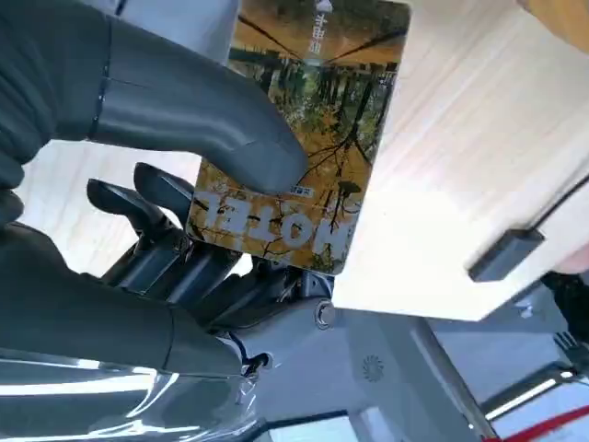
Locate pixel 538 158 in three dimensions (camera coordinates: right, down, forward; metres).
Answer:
(0.198, -0.050, 0.319)

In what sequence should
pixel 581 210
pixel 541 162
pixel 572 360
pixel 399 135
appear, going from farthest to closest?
pixel 572 360
pixel 581 210
pixel 541 162
pixel 399 135

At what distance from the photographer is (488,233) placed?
38.5 cm

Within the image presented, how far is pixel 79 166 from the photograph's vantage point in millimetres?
199

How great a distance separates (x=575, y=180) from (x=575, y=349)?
5.386 ft

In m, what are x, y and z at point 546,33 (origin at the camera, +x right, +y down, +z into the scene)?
(0.142, -0.106, 0.222)

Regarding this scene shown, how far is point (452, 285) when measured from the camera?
44.9cm

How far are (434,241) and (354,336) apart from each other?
48.82 inches

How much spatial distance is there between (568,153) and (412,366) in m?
1.226

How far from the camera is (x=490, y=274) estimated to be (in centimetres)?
42.4

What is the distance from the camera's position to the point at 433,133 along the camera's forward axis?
250 millimetres

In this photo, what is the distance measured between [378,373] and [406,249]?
1.185 meters

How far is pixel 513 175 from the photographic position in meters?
0.325

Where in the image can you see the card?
(313, 138)

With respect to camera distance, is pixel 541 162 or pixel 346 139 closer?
pixel 346 139

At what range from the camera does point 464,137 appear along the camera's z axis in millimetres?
264

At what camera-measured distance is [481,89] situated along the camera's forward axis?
0.237 meters

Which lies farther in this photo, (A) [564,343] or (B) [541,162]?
(A) [564,343]
